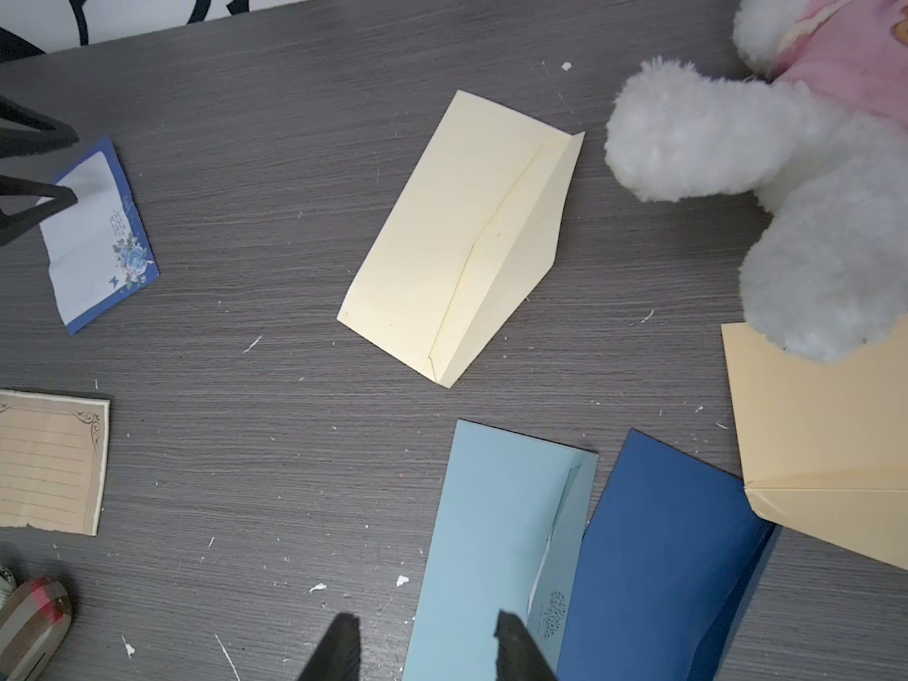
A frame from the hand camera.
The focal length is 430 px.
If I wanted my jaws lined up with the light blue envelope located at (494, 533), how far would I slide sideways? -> Right 1.7 in
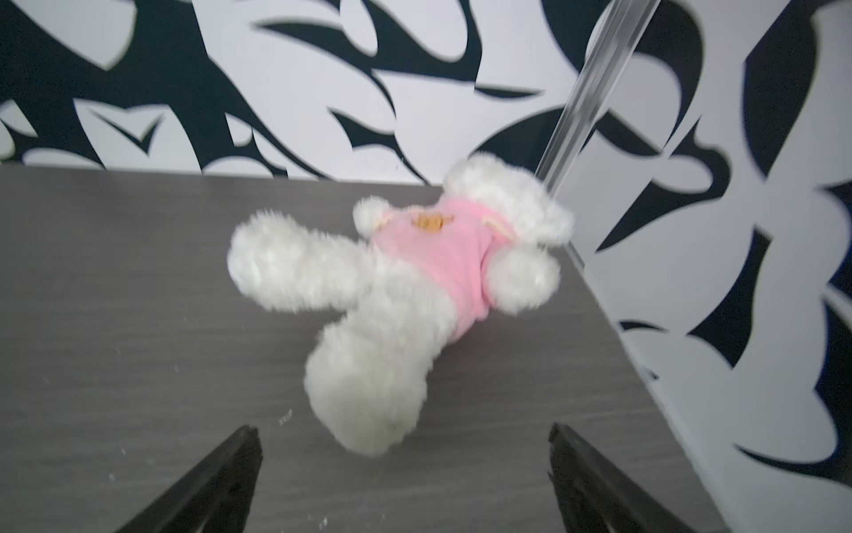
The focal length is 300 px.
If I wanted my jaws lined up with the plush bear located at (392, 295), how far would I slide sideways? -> Left 0.6 in
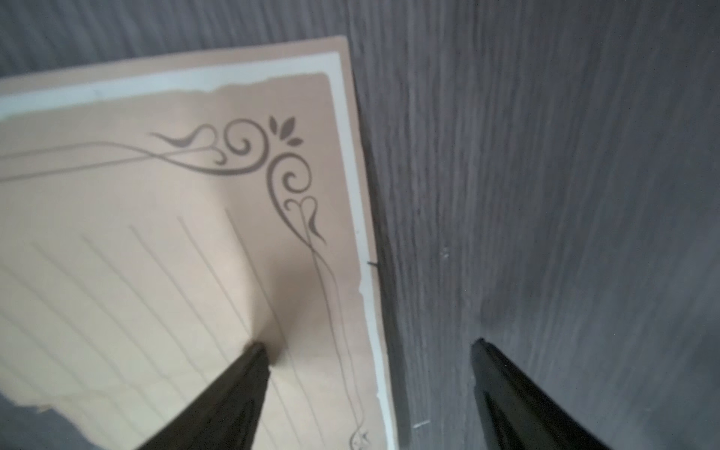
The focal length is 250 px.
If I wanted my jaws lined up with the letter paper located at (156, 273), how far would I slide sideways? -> Left 2.3 in
